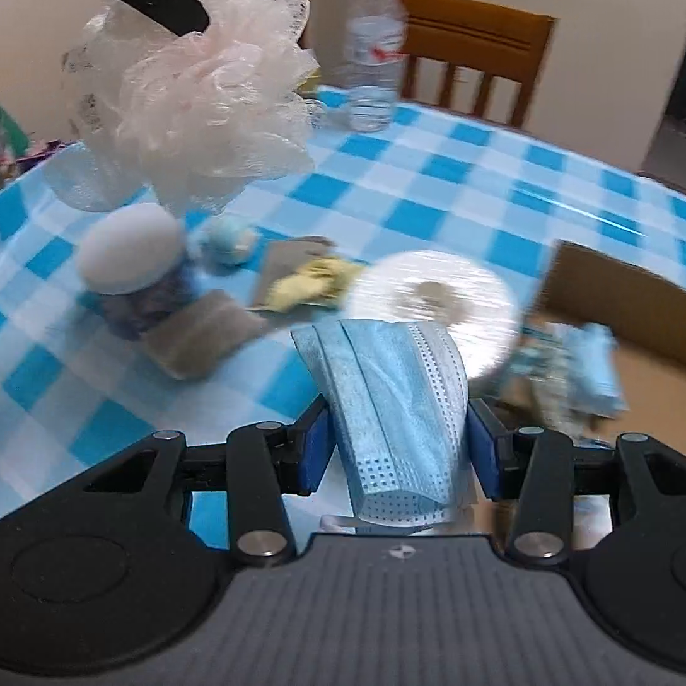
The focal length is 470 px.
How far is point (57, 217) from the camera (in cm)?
44.9
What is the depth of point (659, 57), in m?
1.617
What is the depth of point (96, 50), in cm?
14.2
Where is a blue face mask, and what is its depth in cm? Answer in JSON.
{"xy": [391, 383], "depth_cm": 13.1}
